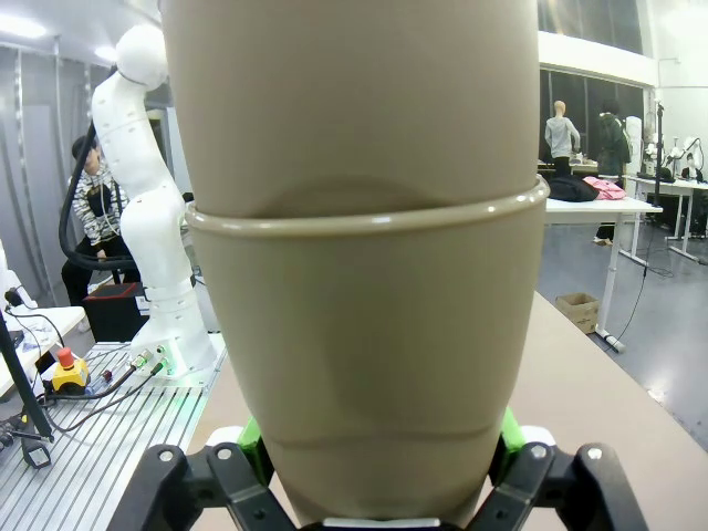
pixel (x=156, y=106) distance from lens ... 492.9 cm
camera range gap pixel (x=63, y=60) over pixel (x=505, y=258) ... 291.4 cm
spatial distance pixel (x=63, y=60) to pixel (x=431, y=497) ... 490.0 cm
